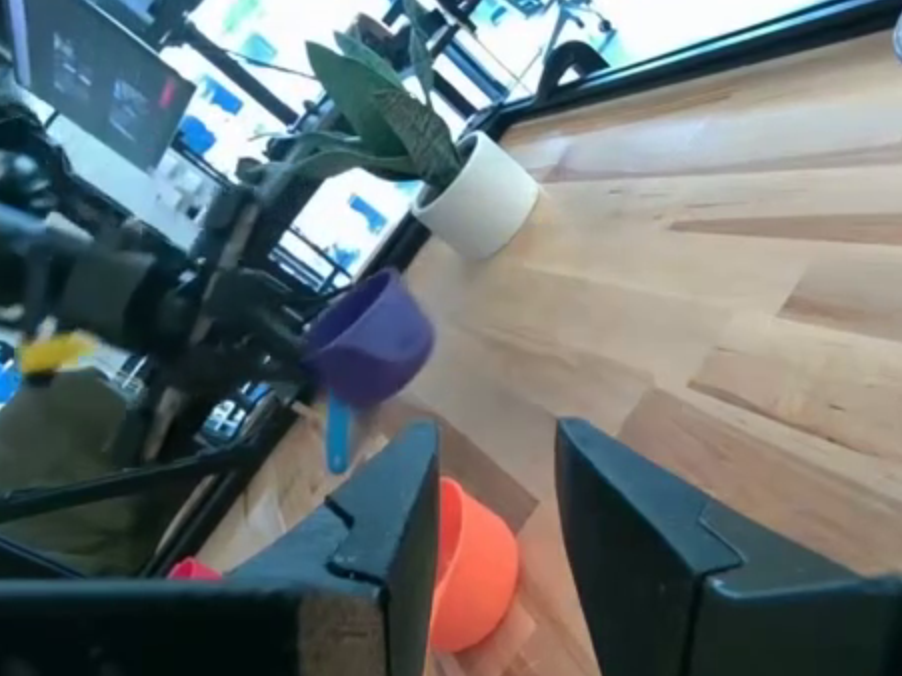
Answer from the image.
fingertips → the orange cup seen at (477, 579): 8.4 inches
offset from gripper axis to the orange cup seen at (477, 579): 0.2 inches to the right and 6.1 inches down
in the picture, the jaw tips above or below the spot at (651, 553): above
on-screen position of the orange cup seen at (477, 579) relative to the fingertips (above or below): below
